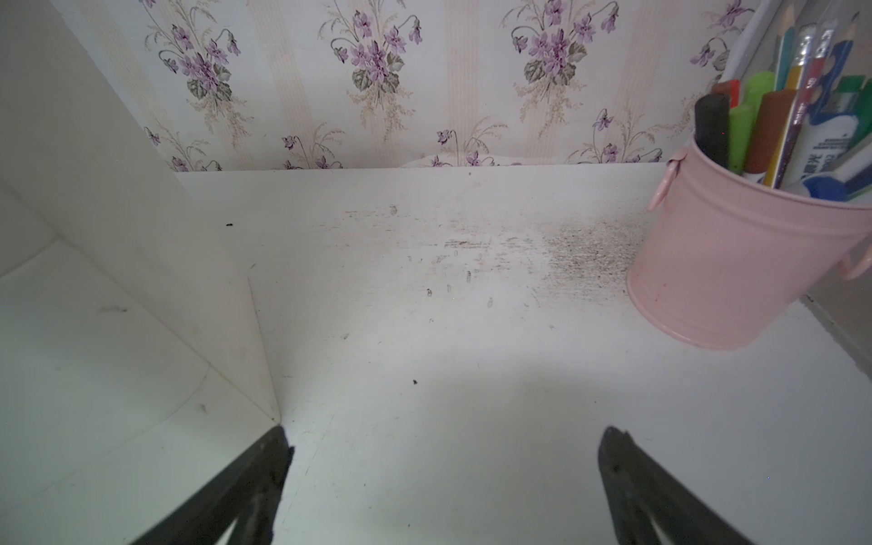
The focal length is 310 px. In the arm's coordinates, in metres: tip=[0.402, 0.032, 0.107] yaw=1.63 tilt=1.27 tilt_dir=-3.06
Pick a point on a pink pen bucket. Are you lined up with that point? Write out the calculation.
Pink pen bucket: at (726, 265)
Going straight down, the gripper lands at: (453, 515)
Offset right in the image ≈ 0.176 m
Offset up in the image ≈ 0.108 m
Image right, in the arm's axes = (cos(yaw), sin(yaw)) = (cos(1.63), sin(1.63)) = (-0.059, 0.998)
Image up, in the arm's axes = (-sin(yaw), cos(yaw)) = (-0.998, -0.059)
Move = offset right × image right + offset up × image up = 0.176 × (-0.059, 0.998) + 0.108 × (-0.998, -0.059) = (-0.118, 0.169) m
Goal = tip + move = (0.402, 0.032) + (-0.118, 0.169) = (0.284, 0.201) m
Length of the move = √((-0.118)² + 0.169²) = 0.206 m
Lined up (within 0.02 m)? 0.206 ≥ 0.02, so no
